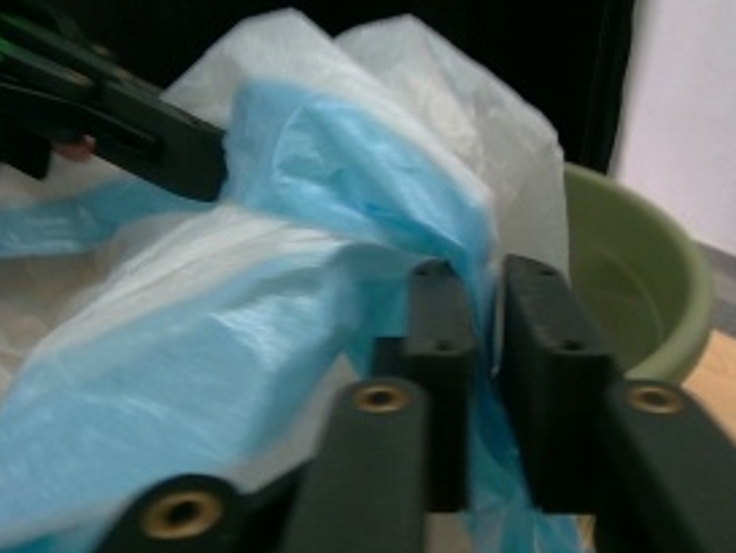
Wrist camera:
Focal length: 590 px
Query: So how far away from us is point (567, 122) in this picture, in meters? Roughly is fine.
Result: Approximately 1.47 m.
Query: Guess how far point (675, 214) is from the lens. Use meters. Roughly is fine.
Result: Approximately 1.76 m.
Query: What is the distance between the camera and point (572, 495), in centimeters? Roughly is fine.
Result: Approximately 7 cm.
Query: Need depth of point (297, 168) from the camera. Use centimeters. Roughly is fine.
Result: Approximately 13 cm.
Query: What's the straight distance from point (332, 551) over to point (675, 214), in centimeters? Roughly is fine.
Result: Approximately 198 cm.
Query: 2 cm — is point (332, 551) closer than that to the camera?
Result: No.
